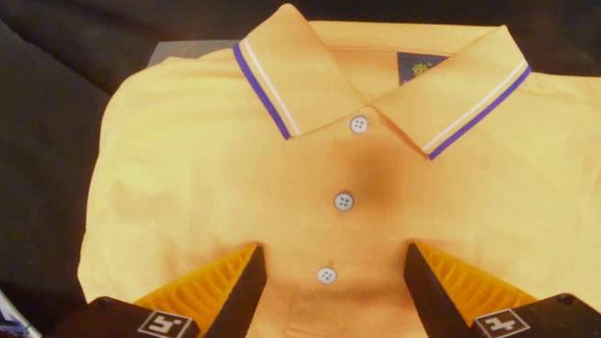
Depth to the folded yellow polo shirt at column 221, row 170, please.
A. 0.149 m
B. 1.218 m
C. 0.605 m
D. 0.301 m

A. 0.149 m

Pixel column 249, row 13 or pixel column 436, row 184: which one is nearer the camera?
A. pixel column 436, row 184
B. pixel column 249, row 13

A. pixel column 436, row 184

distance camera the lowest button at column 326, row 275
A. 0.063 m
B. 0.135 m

B. 0.135 m

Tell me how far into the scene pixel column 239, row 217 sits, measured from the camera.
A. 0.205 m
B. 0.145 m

B. 0.145 m

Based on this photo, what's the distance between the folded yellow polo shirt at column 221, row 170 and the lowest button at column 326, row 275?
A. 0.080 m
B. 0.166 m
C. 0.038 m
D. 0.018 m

A. 0.080 m

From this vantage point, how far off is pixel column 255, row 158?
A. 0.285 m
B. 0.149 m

B. 0.149 m

